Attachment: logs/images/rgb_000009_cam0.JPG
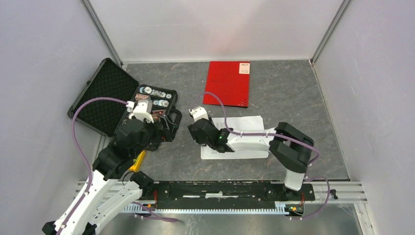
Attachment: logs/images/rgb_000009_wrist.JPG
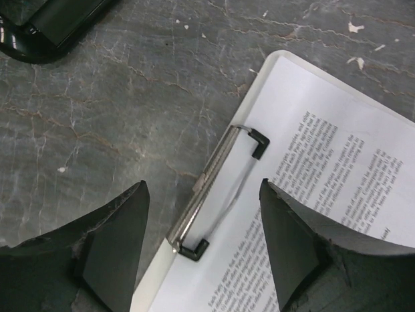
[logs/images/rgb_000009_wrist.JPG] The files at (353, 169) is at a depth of 19.8 centimeters.
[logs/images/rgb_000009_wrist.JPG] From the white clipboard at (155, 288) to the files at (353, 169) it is 15.8 centimeters.
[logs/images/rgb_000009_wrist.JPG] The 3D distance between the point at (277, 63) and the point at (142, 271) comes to 17.1 centimeters.
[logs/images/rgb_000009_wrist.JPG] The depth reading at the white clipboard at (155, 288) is 19.7 centimeters.
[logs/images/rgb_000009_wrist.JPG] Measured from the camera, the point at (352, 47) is 20.1 centimeters away.
